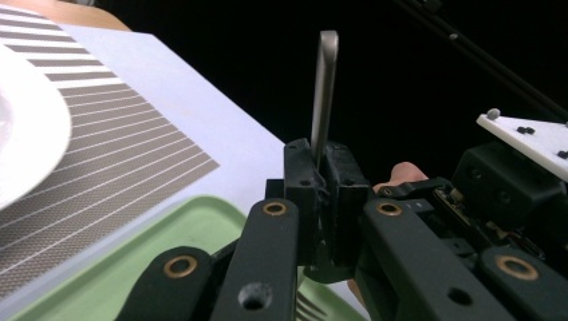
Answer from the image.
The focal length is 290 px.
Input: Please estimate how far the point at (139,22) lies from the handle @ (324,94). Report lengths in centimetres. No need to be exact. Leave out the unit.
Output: 138
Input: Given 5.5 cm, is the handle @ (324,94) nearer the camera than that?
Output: No.
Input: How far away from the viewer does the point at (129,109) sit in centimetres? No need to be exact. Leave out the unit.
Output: 32
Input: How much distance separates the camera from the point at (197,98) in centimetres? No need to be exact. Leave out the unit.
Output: 42
